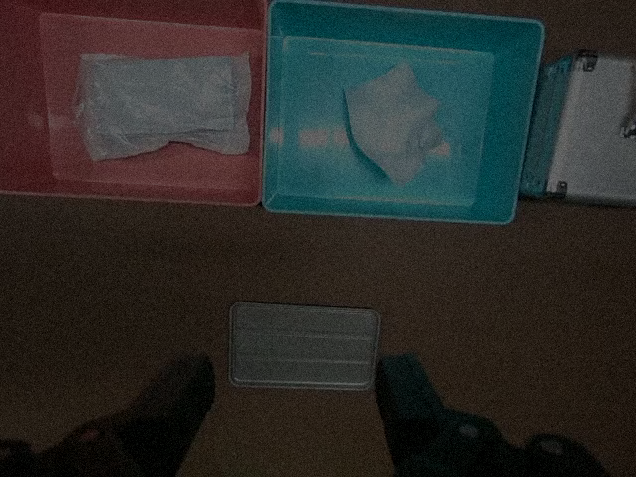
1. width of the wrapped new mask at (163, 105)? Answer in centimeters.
11.2 cm
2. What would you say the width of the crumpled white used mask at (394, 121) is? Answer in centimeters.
11.9 cm
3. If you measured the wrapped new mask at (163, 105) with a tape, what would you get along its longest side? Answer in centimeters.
23.1 cm
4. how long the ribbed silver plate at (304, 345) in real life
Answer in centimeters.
23.8 cm
